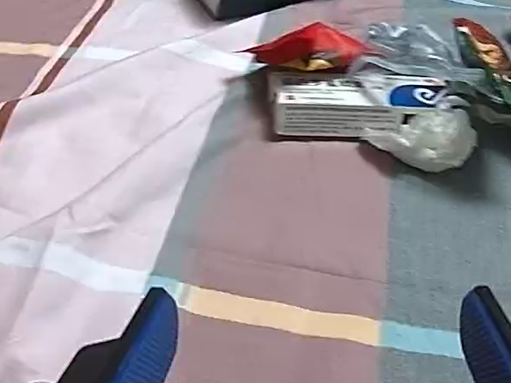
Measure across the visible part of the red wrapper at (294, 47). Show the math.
Physical size ≈ 8.1 cm
Edges: (252, 47), (366, 47)
Apparent size = 366 - 252 = 114 px
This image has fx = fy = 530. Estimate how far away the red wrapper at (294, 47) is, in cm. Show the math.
Depth = focal length · physical size / apparent size = 530 · 8.1 / 114 = 37.7 cm
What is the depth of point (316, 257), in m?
0.288
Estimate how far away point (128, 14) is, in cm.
42.7
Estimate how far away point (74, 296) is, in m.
0.238
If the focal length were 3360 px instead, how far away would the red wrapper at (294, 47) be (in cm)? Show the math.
Depth = focal length · physical size / apparent size = 3360 · 8.1 / 114 = 238.7 cm
